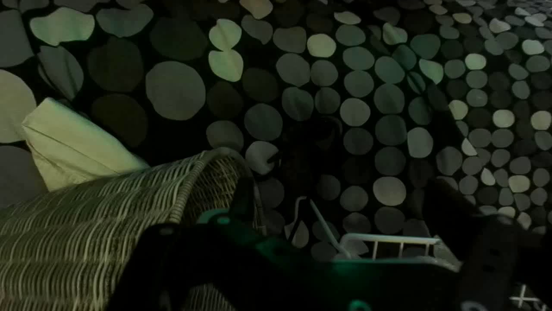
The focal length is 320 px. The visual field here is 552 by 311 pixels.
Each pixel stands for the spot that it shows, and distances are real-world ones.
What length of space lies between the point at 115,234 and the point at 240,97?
25.6cm

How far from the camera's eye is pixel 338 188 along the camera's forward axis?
1.514ft

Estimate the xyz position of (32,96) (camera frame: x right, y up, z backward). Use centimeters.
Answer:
(-32.8, 8.1, -42.4)

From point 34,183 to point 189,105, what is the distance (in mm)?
237

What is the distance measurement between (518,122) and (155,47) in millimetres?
550

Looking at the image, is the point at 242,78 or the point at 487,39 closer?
the point at 242,78

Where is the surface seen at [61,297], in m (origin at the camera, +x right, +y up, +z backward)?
(-0.171, -0.111, -0.249)

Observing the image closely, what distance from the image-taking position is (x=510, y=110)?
483mm

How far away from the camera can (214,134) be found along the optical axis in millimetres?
450

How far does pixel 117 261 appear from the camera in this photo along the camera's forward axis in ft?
0.797

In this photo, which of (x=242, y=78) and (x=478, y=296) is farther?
(x=242, y=78)

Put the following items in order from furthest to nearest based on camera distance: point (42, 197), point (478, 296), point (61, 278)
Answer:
point (42, 197) > point (61, 278) > point (478, 296)

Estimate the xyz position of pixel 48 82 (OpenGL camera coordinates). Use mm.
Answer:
(-309, 100, -427)

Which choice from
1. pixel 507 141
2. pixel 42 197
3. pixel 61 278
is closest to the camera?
pixel 61 278

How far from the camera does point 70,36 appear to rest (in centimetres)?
44.7

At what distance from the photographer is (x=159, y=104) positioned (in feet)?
1.469

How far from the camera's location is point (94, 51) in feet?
1.461

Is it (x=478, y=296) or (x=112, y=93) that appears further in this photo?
(x=112, y=93)

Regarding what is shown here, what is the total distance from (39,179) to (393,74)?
51.7 cm

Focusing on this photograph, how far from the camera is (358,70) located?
1.494 ft

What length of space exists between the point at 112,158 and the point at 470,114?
0.515 meters

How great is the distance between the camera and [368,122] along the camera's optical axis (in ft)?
1.476

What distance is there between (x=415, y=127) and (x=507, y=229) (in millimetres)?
368
